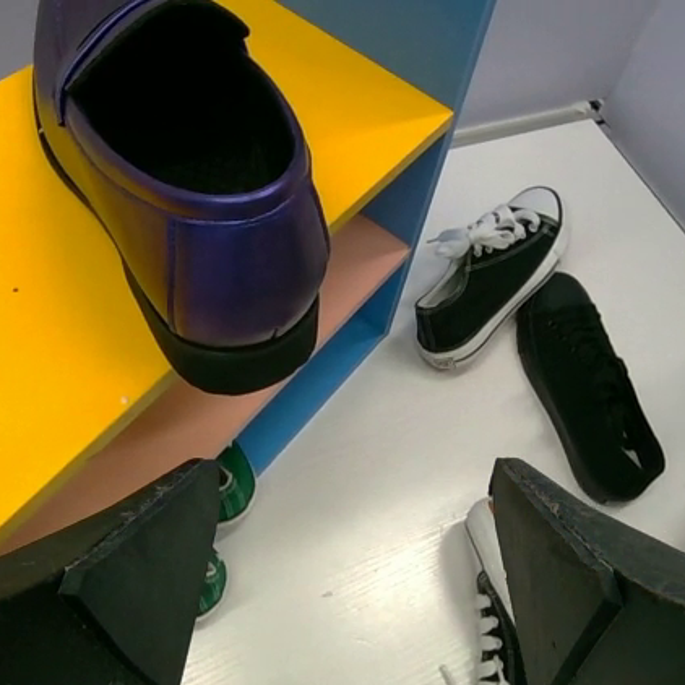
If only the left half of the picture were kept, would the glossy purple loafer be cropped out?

no

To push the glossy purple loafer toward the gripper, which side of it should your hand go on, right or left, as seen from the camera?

left

